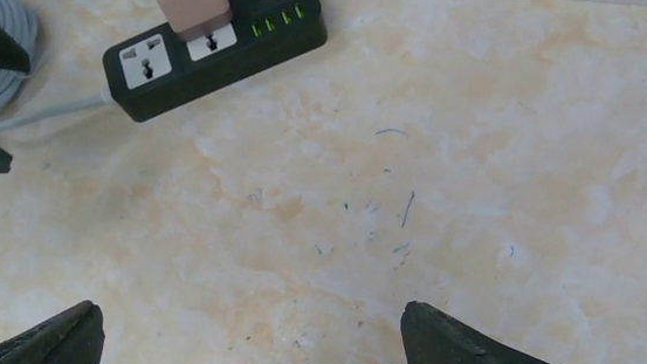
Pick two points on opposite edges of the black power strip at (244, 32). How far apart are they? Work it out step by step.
True size ≈ 15.6 cm
Opposite edges: (111, 90), (318, 1)
Size in the image = √((318 − 111)² + (90 − 1)²) = 225 px
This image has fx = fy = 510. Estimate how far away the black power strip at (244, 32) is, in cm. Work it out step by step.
Distance from the camera = focal length × true size ÷ size in the image = 510 × 15.6 ÷ 225 = 35.4 cm
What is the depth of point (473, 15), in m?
0.34
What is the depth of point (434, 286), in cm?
30.9
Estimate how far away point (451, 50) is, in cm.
34.1
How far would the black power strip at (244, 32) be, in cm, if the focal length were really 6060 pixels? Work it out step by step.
Distance from the camera = focal length × true size ÷ size in the image = 6060 × 15.6 ÷ 225 = 420.2 cm
